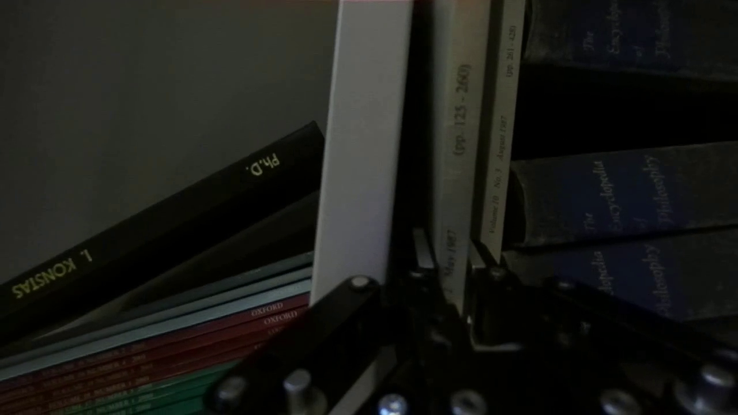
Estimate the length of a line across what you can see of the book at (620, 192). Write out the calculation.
True size ≈ 4.5 cm
Opposite edges: (617, 152), (625, 235)
Size in pixels = sqrt((625 - 617)^2 + (235 - 152)^2) = 83 px
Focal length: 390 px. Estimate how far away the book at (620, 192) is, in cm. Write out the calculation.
Depth = focal length * true size / size in pixels = 390 * 4.5 / 83 = 21.1 cm
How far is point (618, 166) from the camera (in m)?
0.210
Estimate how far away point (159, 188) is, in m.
0.412
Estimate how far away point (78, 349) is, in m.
0.242
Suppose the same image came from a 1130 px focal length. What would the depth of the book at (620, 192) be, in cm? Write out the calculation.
Depth = focal length * true size / size in pixels = 1130 * 4.5 / 83 = 61.3 cm
